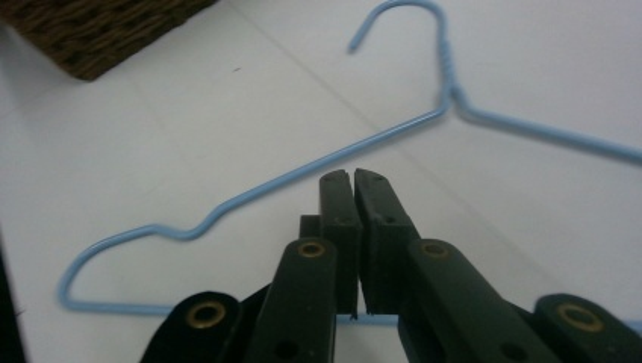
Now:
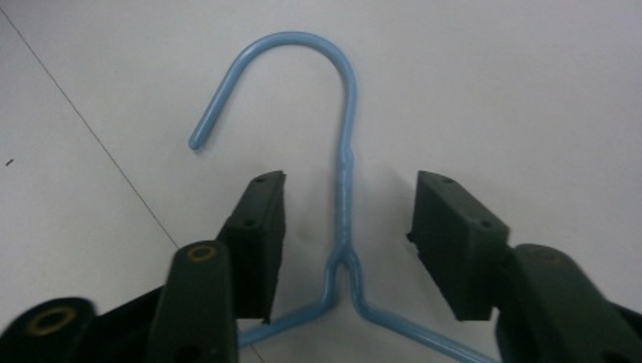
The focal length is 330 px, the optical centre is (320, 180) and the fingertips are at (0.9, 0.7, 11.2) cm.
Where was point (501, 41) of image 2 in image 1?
out of view
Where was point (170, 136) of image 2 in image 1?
[334, 49]
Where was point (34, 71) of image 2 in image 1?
[252, 32]
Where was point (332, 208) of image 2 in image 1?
[438, 58]
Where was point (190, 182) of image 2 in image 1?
[348, 67]
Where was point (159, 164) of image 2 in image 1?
[328, 61]
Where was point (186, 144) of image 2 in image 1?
[345, 50]
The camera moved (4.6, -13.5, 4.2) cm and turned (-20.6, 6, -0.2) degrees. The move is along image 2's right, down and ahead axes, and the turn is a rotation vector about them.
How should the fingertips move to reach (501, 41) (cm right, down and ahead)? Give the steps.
Match in image 1: out of view, so can't triangulate
Estimated depth: about 11.9 cm
Right of the camera = (x - centre x) * depth / focal length = (501 - 320) * 11.9 / 330 = 6.5 cm
Down from the camera = (y - centre y) * depth / focal length = (41 - 180) * 11.9 / 330 = -5.0 cm
Offset = (right, down, depth) - fingertips = (6.5, -5.0, 11.9) - (0.9, 0.7, 11.2) = (5.6, -5.7, 0.7) cm
Would the fingertips close on that exact spot? no
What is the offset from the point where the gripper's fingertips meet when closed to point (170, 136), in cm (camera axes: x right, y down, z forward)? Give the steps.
Match in image 1: (334, 49)
Lens distortion: small
With the camera's turn undone = (334, 49) rotated by (20.6, -6, 0.2) degrees = (299, -120)
Parallax in y = -120 - 136 = -256 px
Pixels from centre = -120 - 180 = -300 px
Depth = (focal length * move down - pixels from centre * move ahead) / parallax = (330 * (-13.5) - (-300) * 4.2) / (-256) = (-4455 - (-1260)) / (-256) = -3195 / (-256) = 12.5 cm
Right of the camera = (x - centre x) * depth / focal length = (170 - 320) * 12.5 / 330 = -5.7 cm
Down from the camera = (y - centre y) * depth / focal length = (136 - 180) * 12.5 / 330 = -1.7 cm
Offset = (right, down, depth) - fingertips = (-5.7, -1.7, 12.5) - (0.9, 0.7, 11.2) = (-6.6, -2.4, 1.3) cm
Would the fingertips close on that exact spot? no
